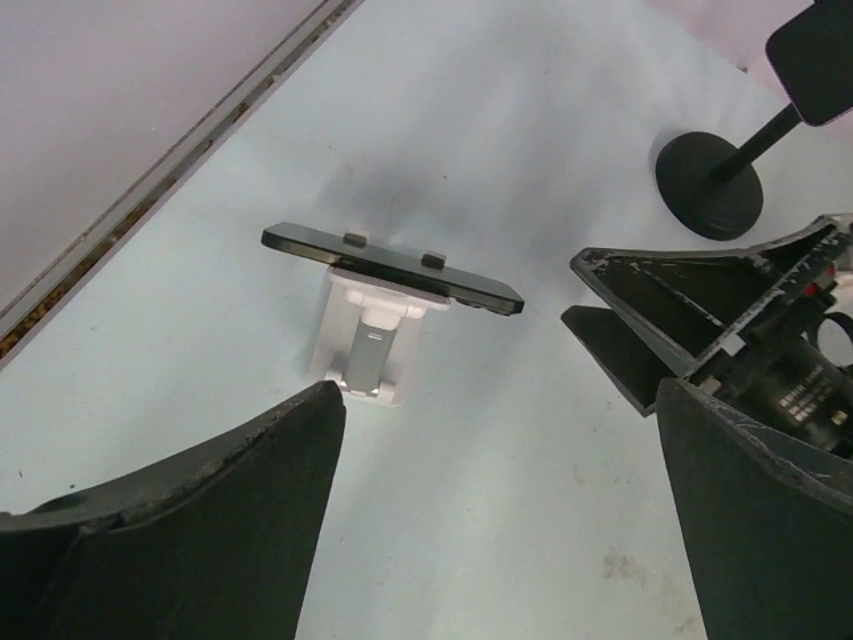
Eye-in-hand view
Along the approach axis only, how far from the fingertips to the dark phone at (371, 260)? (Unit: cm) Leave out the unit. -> 13.8
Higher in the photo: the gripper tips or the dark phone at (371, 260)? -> the dark phone at (371, 260)
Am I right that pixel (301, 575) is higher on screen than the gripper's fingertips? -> no
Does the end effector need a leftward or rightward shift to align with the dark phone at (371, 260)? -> left
